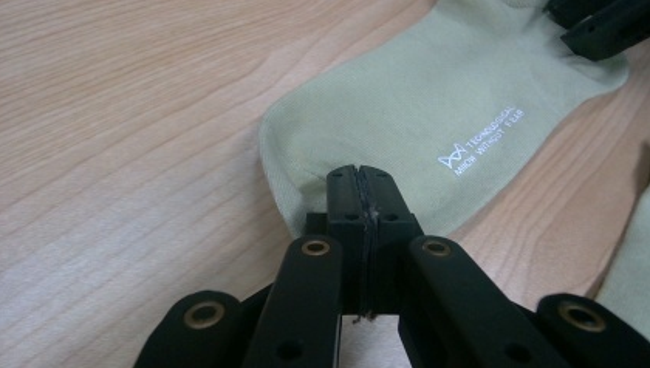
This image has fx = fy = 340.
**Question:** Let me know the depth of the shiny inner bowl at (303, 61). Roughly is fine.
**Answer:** Not visible.

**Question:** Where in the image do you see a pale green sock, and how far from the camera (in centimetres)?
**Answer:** (429, 107), 12cm

